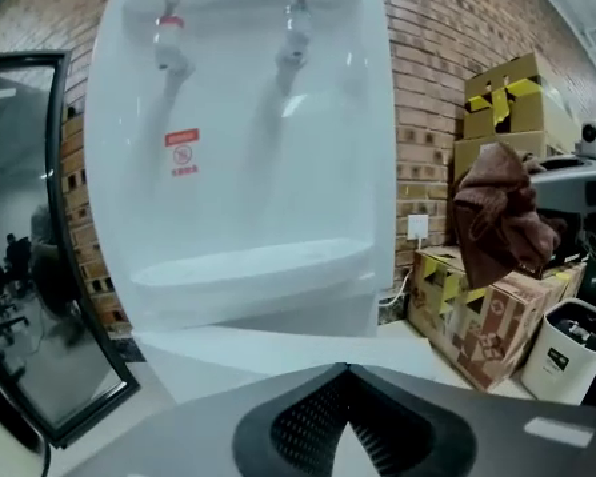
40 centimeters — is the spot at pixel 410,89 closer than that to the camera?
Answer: no
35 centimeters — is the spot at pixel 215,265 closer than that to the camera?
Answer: yes
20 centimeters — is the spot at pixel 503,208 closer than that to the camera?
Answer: yes
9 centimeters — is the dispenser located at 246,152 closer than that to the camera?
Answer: no
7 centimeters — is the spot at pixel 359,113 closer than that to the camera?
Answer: no
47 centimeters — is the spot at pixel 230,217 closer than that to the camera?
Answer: yes
